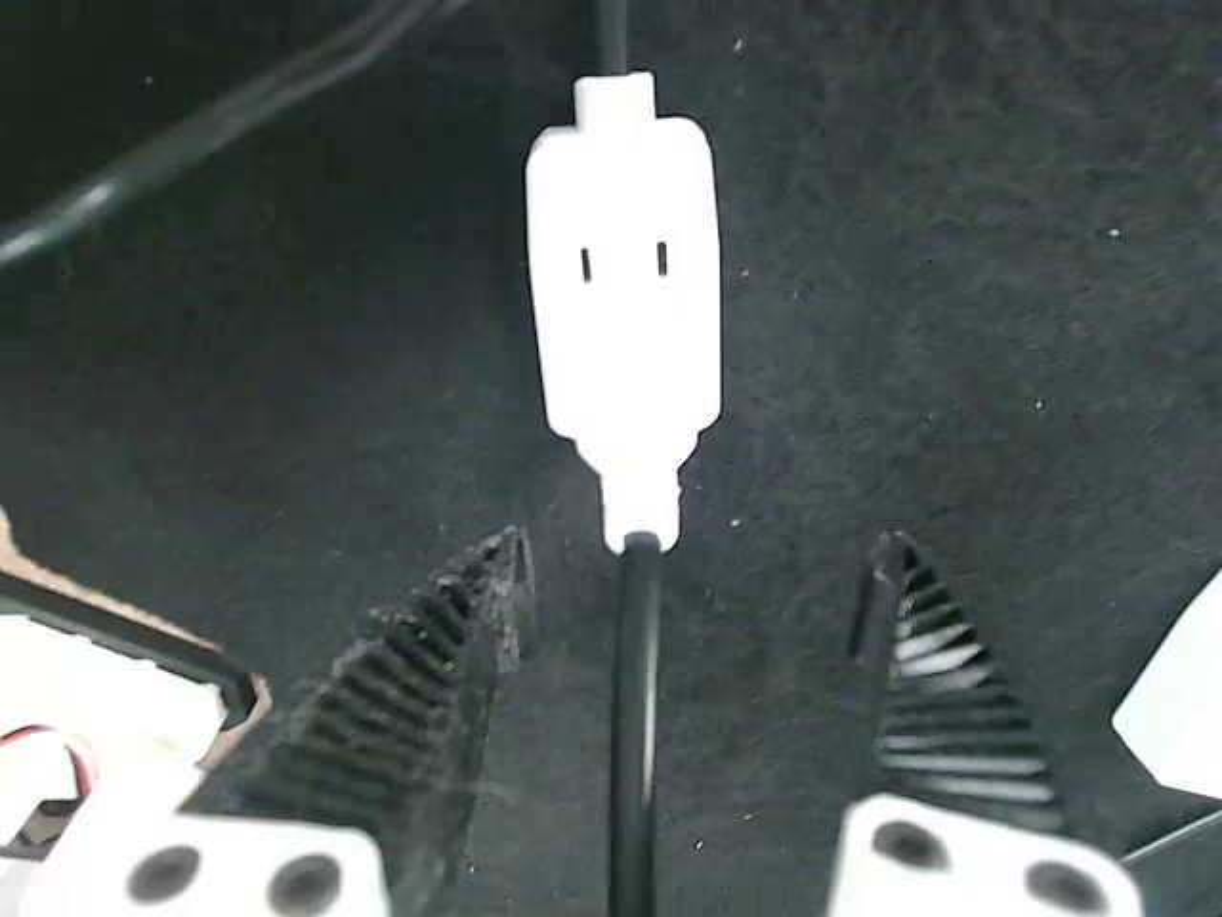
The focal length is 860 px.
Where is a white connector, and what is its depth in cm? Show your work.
Position in the image: (621, 191)
Opposite edges: (536, 317), (719, 307)
Size in pixels = sqrt((719 - 536)**2 + (317 - 307)**2) = 183 px
Real size ~ 2.9 cm
Distance = focal length * real size / size in pixels = 860 * 2.9 / 183 = 13.6 cm
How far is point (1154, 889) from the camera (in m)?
0.23
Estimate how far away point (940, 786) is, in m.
0.08
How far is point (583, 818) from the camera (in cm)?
22.0
